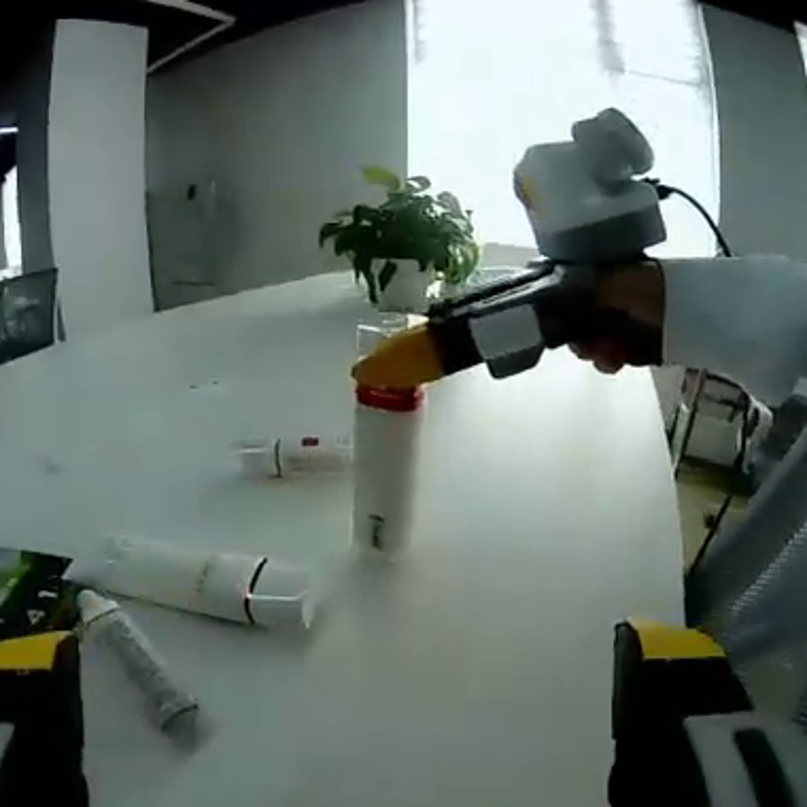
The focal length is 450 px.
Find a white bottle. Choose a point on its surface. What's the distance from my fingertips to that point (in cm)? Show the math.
Where the fingertips would meet: at (340, 597), depth: about 12.4 cm
White bottle: at (389, 410), depth: about 25.0 cm
Ahead = object depth - fingertip depth = 25.0 - 12.4 = 12.6 cm
Right of the fingertips: about 2.5 cm
Down from the fingertips: about -5.8 cm
Distance = sqrt(ahead^2 + right^2 + down^2) = sqrt(12.6^2 + 2.5^2 + (-5.8)^2) = 14.1 cm
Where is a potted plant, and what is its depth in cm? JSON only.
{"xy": [404, 241], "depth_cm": 96.0}
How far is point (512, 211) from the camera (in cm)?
216.8
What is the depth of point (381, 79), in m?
2.129
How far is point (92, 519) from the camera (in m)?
0.333
